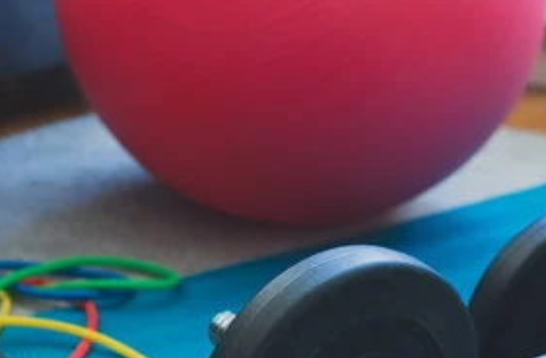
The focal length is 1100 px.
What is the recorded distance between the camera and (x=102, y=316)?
1.20 meters

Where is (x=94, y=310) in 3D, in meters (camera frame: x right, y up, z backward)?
(-0.19, -0.14, -1.18)

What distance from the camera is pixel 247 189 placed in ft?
4.32

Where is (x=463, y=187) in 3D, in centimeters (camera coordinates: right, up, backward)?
(28, -1, -163)

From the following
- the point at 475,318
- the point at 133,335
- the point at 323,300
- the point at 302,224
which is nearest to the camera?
the point at 323,300

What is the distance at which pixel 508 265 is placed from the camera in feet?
2.66

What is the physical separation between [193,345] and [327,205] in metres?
0.29

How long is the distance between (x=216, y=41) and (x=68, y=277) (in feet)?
1.11

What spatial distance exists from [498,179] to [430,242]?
322 millimetres

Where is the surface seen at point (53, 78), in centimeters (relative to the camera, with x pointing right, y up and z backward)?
(-44, 20, -223)

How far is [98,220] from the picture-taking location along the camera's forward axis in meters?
1.49

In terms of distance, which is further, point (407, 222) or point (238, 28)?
point (407, 222)

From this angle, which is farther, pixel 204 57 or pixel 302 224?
pixel 302 224

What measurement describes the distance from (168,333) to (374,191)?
1.06 feet

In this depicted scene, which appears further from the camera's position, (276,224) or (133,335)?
(276,224)

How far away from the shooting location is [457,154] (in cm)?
135

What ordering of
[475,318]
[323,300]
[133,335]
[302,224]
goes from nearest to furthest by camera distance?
[323,300]
[475,318]
[133,335]
[302,224]

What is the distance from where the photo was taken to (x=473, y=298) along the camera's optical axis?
0.84 meters

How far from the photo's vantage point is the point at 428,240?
1408 millimetres

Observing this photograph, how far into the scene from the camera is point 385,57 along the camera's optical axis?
119 cm

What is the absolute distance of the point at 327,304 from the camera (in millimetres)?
687

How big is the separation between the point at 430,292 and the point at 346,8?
508 millimetres

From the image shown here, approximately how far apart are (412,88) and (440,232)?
284mm
